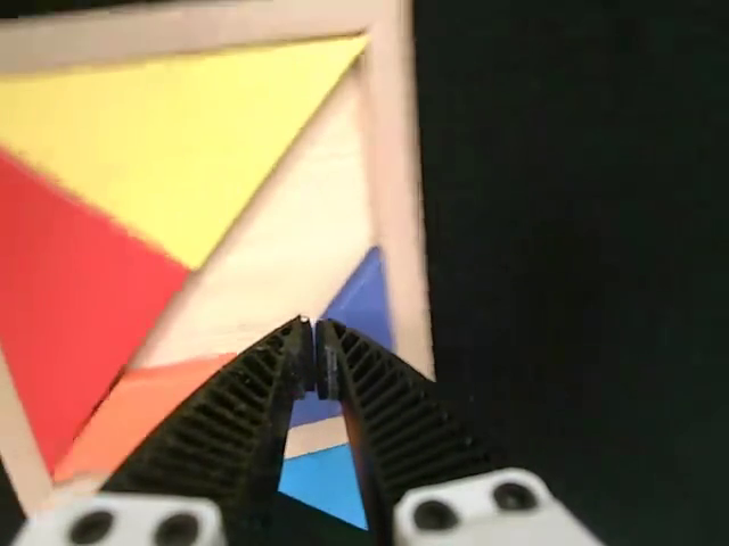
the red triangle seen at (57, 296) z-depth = 13.7 cm
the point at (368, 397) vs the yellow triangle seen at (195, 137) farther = The yellow triangle seen at (195, 137)
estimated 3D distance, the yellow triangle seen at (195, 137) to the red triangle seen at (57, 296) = 5.5 cm
